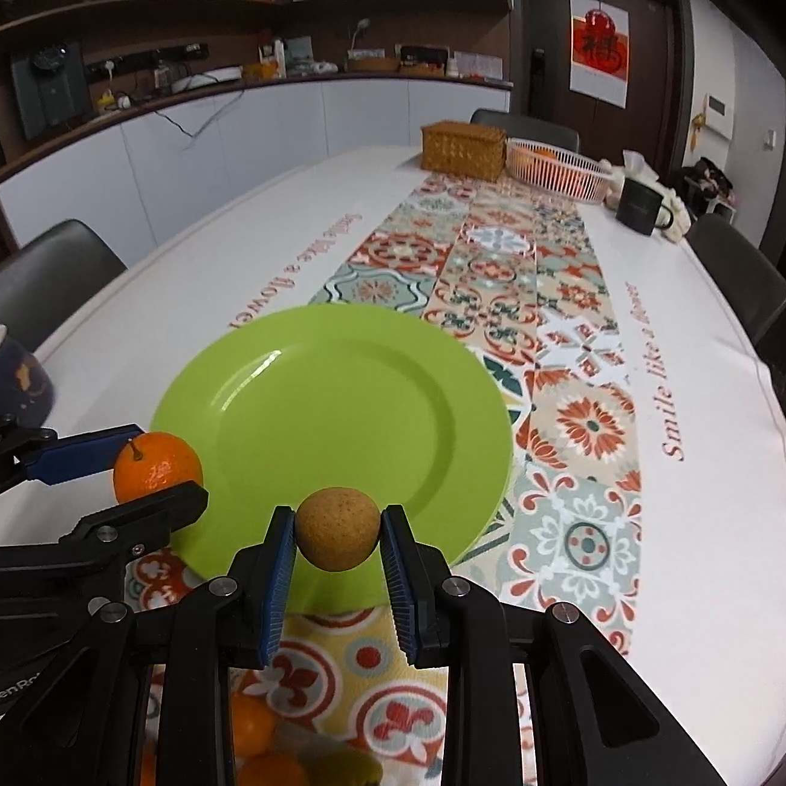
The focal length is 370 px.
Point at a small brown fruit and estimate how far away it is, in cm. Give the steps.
Location: (337, 522)
Opposite edges: (337, 487), (337, 571)
Span in the image = 571 - 487 = 84 px
Actual span: about 2.6 cm
Depth = focal length * actual span / span in the image = 370 * 2.6 / 84 = 11.5 cm
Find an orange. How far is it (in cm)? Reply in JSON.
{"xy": [152, 462], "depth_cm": 13.7}
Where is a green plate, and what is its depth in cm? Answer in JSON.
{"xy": [307, 399], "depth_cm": 24.4}
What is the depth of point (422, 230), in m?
0.416
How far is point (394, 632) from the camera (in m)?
0.156
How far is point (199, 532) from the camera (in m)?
0.179
